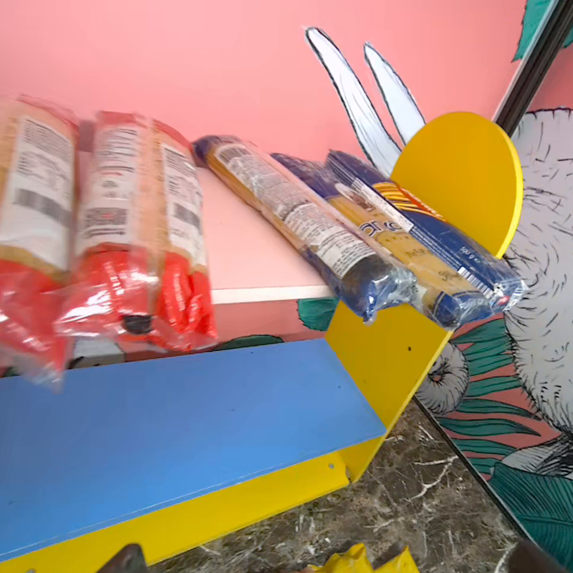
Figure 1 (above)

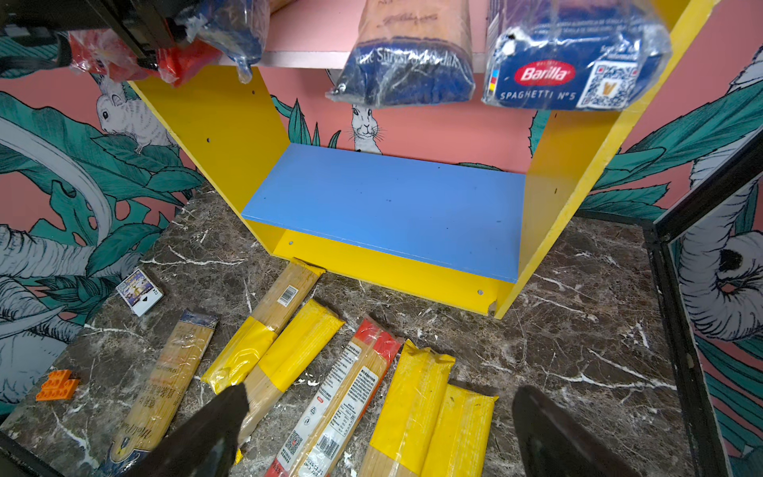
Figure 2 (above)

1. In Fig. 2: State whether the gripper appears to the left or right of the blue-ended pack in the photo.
Left
